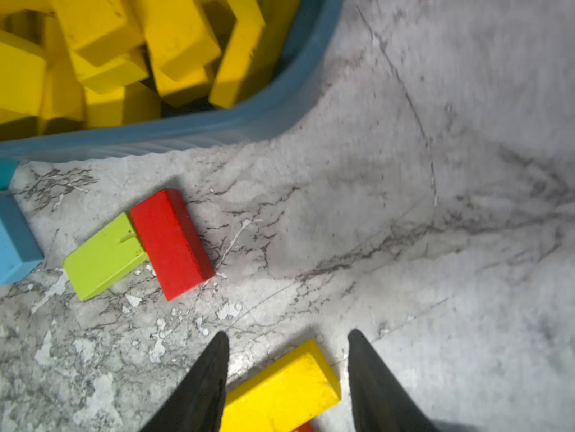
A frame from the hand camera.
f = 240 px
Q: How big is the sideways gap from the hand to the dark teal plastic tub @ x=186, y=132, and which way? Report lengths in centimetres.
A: 4.0 cm left
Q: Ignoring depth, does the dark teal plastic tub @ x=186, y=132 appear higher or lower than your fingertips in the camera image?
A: higher
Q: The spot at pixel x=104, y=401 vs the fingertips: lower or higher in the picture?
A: lower
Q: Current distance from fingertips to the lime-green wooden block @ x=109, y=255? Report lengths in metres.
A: about 0.135 m
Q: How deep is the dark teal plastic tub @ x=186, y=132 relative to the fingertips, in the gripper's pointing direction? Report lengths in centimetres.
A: about 3.3 cm
